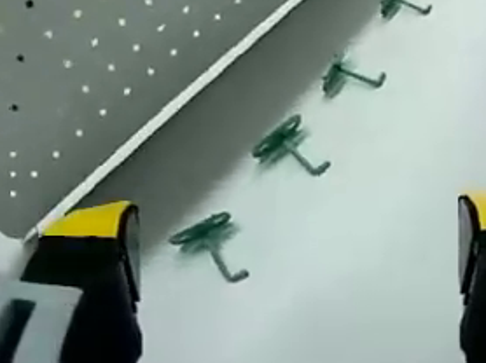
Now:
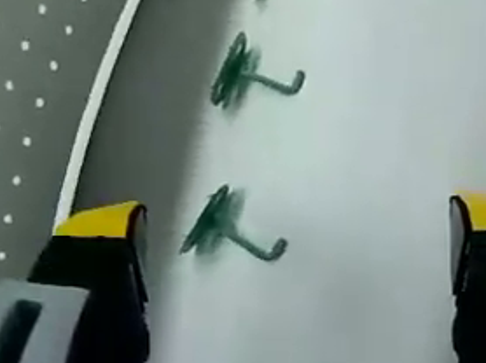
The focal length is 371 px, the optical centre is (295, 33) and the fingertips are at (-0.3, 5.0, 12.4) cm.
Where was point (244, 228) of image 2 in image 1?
[224, 251]
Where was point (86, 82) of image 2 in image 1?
[166, 97]
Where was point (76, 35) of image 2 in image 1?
[177, 58]
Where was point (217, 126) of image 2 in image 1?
[247, 174]
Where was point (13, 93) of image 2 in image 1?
[110, 73]
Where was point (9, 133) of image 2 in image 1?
[93, 99]
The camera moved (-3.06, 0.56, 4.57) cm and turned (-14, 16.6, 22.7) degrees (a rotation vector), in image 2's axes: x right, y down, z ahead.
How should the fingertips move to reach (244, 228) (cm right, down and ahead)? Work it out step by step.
Same point in image 1: (224, 251)
Lens distortion: too large to triangulate
Estimated depth ≈ 17.2 cm
Right of the camera ≈ -2.7 cm
Down from the camera ≈ 10.1 cm
From the fingertips = (right, down, depth) - fingertips = (-2.7, 10.1, 17.2) - (-0.3, 5.0, 12.4) = (-2.4, 5.1, 4.8) cm
Between the fingers? no
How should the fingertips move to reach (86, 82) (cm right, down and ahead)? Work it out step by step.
Same point in image 1: (166, 97)
Lens distortion: too large to triangulate
Estimated depth ≈ 22.5 cm
Right of the camera ≈ -14.4 cm
Down from the camera ≈ 3.4 cm
From the fingertips = (right, down, depth) - fingertips = (-14.4, 3.4, 22.5) - (-0.3, 5.0, 12.4) = (-14.1, -1.6, 10.1) cm
Between the fingers? no
